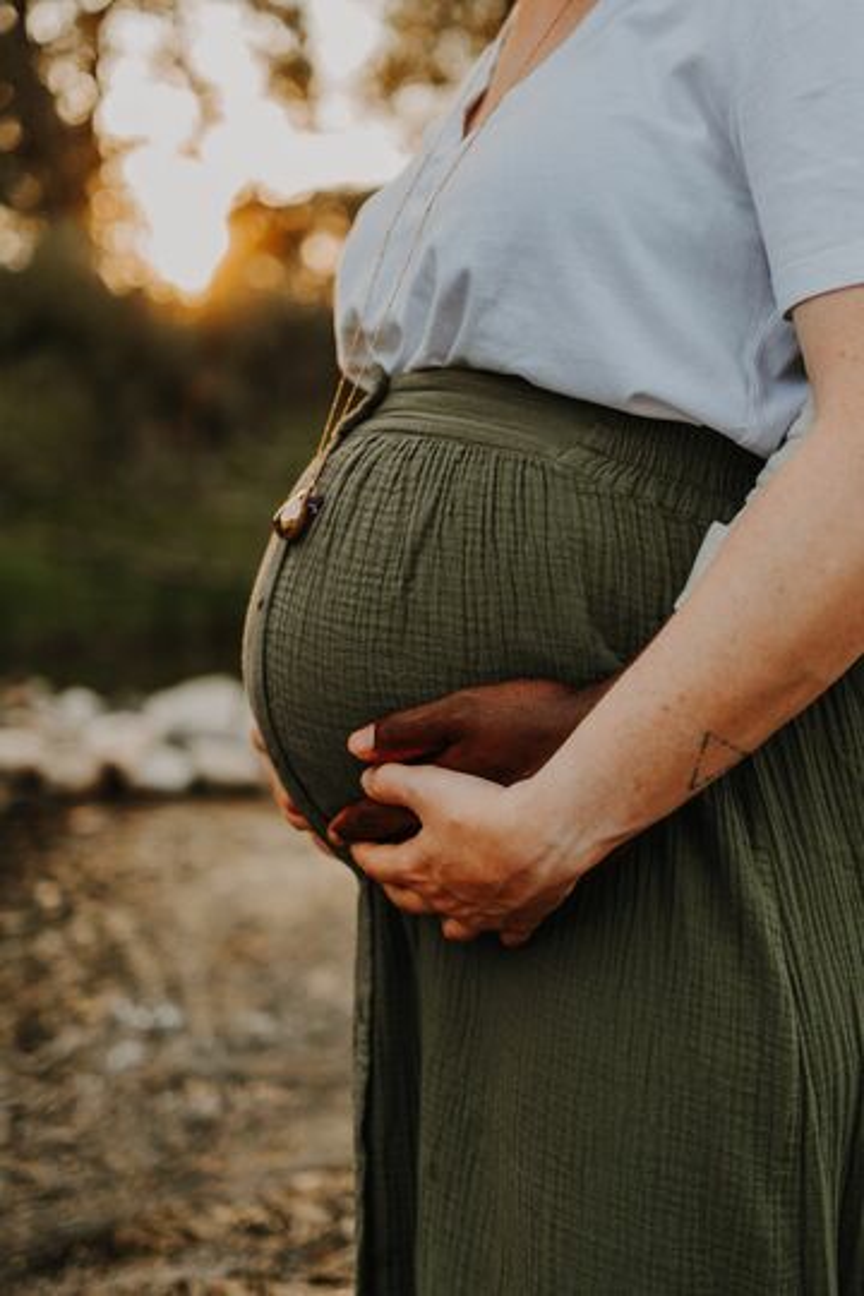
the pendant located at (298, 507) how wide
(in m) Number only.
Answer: 0.021
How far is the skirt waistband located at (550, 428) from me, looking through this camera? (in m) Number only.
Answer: 1.246
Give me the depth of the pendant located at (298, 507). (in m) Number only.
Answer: 1.356
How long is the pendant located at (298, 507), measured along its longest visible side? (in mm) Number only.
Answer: 56
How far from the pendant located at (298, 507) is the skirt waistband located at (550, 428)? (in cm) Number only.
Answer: 19.7
